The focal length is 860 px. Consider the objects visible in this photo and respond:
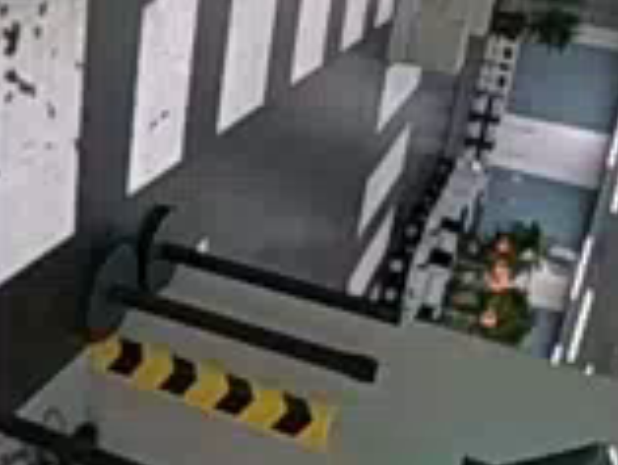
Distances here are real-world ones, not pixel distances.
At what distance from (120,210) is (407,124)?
19.912 feet

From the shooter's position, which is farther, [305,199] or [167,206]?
[305,199]

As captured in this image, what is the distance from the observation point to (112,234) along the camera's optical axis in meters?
2.68

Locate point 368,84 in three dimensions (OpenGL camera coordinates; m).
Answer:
(0.408, 1.060, -6.083)

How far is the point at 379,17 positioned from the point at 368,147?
3.789 feet

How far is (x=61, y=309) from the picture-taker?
2485 mm

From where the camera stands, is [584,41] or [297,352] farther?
[584,41]

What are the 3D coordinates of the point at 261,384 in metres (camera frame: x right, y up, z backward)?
(-0.155, -0.463, -2.717)

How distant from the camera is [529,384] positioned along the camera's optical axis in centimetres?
303.1

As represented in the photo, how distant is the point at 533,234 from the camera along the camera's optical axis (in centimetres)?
1101.2

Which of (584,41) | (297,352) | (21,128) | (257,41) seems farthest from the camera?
(584,41)

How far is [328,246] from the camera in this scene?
613.7cm

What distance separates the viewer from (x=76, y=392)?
9.010 ft

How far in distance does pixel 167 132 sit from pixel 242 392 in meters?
0.89

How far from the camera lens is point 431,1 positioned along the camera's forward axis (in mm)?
6685

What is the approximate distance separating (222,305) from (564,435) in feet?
4.17

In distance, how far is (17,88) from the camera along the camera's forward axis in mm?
1940

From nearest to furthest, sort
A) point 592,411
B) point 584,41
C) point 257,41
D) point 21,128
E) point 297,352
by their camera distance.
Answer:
point 21,128, point 297,352, point 592,411, point 257,41, point 584,41

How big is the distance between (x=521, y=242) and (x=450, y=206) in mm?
942

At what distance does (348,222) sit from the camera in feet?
21.64

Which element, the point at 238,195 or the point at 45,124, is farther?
the point at 238,195

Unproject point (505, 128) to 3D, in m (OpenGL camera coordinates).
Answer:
(3.161, 1.735, -14.209)

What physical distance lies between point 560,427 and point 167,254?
139.4 cm
